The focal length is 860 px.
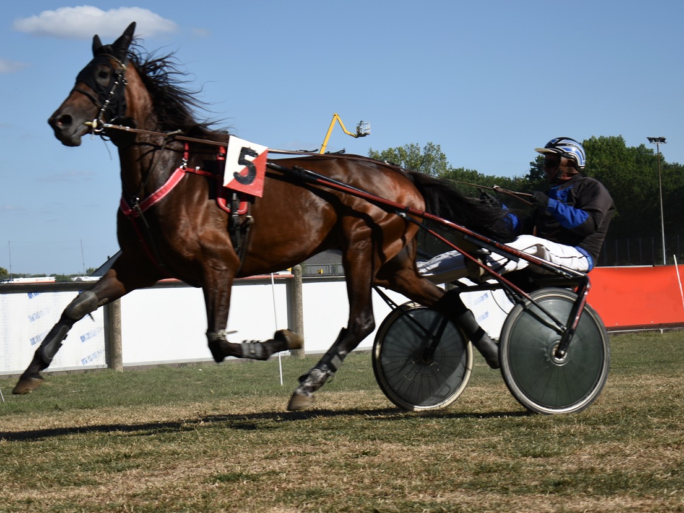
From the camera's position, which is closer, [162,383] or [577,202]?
[577,202]

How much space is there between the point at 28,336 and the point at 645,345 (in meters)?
11.2

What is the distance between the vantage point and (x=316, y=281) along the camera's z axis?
1858 centimetres

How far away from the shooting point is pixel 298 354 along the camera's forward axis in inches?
687

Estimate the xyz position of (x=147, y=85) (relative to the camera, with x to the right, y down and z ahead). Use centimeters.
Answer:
(-135, -118, 592)

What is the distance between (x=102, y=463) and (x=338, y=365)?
180cm

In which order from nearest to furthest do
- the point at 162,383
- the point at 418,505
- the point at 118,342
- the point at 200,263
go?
the point at 418,505
the point at 200,263
the point at 162,383
the point at 118,342

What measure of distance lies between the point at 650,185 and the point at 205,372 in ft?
188

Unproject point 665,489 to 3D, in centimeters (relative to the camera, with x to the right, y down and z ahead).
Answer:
(133, 96, 357)

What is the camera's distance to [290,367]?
14.6 m

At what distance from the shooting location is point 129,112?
568cm

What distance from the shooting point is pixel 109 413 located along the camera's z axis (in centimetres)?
798

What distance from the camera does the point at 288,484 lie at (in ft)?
12.9

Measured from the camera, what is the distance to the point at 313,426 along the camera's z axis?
5694 millimetres

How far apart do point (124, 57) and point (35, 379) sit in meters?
2.15

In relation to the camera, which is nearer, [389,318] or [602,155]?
[389,318]

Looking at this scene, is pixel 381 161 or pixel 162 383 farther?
pixel 162 383

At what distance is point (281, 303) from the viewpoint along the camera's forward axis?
18.0 meters

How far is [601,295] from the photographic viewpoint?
17.9 metres

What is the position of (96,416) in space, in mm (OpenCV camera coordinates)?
(-2174, 1419, 7578)

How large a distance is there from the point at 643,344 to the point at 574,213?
1077 cm

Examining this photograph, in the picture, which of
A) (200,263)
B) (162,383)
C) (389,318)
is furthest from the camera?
(162,383)

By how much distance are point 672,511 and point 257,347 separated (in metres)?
2.91
